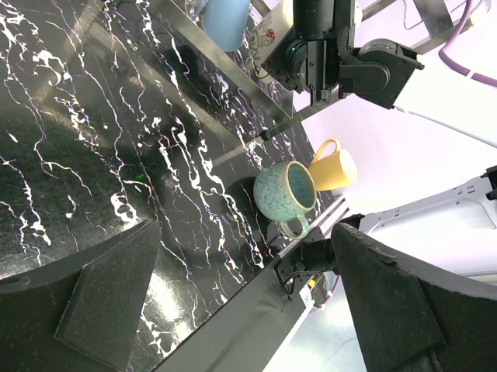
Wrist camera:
How far in front of the tool tip does the teal mug sit along the gripper's pointing direction, ignoring sideways offset? Use cm. Tell me briefly.
Around 24.5 centimetres to go.
I need to line up with the teal mug. How far sideways? Use cm. Tell me briefly.
It's 6.1 centimetres right.
